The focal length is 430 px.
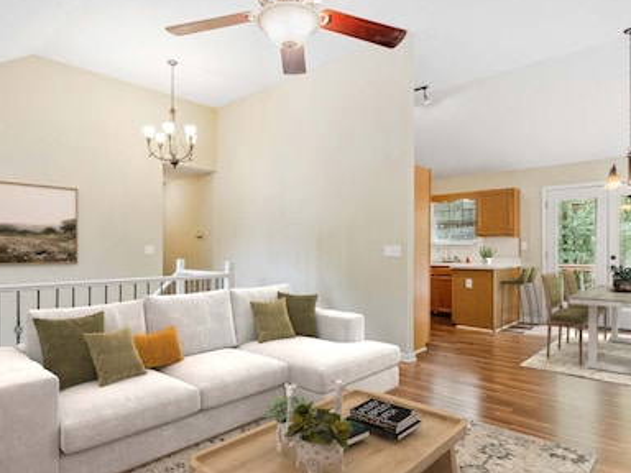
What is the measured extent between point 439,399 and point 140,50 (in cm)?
472

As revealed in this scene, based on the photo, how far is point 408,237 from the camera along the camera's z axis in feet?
15.0

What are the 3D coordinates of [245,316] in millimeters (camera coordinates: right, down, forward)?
(-607, 695, 3731)

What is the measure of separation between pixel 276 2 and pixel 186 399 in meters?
2.18

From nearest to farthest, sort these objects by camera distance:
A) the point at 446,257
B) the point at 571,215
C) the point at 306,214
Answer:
the point at 306,214 < the point at 571,215 < the point at 446,257

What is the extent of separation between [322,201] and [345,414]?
3.42 meters

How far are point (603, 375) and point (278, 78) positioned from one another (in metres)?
4.95

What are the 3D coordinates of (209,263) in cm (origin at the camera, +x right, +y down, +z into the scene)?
(-170, 44, 690)

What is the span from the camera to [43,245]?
5.08m

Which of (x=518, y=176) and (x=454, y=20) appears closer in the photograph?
(x=454, y=20)

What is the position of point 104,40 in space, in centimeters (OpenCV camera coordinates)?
(-225, -208, 465)

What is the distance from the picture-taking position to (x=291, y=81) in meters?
5.69

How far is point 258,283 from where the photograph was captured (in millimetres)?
6164

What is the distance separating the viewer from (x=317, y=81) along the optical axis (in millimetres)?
5379

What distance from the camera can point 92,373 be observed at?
2602 mm

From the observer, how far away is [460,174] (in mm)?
7817

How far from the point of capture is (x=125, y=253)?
5.82m

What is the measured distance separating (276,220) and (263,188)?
1.79ft

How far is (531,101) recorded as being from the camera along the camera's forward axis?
5.80 metres

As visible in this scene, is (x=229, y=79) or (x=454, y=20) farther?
(x=229, y=79)

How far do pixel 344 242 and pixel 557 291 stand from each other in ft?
8.26

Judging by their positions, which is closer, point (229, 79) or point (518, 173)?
point (229, 79)

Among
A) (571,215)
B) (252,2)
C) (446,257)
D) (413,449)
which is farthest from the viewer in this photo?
(446,257)
